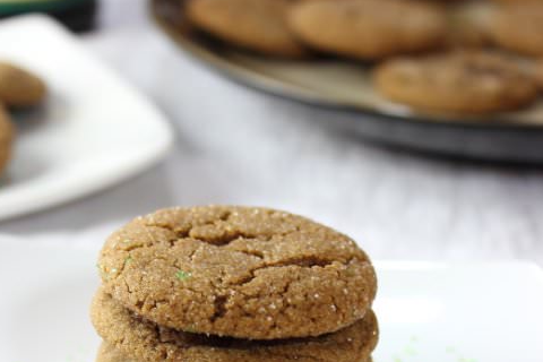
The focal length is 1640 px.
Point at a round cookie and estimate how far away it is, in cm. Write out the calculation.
Pixel: (234, 353)
Edge pixels: (96, 330), (365, 360)
Span in the image = sqrt((365 - 96)^2 + (360 - 330)^2) = 271 px
True span: about 6.2 cm
Distance from the camera = focal length * true span / span in the image = 1640 * 6.2 / 271 = 37.5 cm
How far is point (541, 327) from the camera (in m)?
0.43
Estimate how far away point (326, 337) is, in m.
0.38
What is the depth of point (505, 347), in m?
0.43
